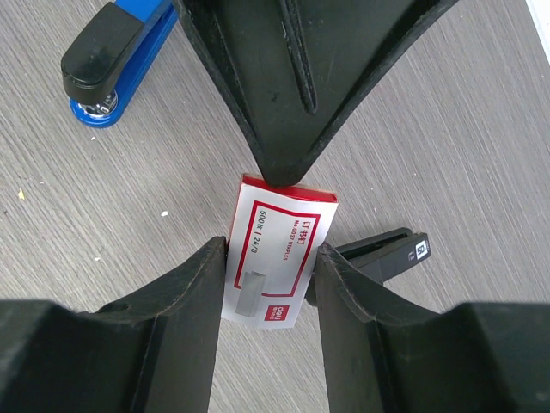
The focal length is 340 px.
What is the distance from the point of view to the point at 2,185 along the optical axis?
24.4 cm

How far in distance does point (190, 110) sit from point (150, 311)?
245mm

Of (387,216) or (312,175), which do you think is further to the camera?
(387,216)

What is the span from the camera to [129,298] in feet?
0.270

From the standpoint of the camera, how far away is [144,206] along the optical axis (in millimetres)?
275

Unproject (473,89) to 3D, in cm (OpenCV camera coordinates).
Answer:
(23.2, -13.7, 39.4)

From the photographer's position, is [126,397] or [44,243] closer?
[126,397]

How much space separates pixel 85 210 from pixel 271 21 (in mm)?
233

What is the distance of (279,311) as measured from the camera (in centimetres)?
14.9

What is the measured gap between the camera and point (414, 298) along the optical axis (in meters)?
0.362

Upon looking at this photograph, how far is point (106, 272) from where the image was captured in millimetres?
265

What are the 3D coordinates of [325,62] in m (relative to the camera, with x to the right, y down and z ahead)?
(0.014, -0.040, 0.094)

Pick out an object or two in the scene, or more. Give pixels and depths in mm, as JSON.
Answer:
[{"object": "red-and-white box", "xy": [277, 257], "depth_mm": 135}]

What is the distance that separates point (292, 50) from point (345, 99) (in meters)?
0.022

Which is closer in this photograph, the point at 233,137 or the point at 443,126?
the point at 233,137

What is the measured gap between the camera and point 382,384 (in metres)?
0.062

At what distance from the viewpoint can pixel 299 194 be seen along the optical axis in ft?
0.418
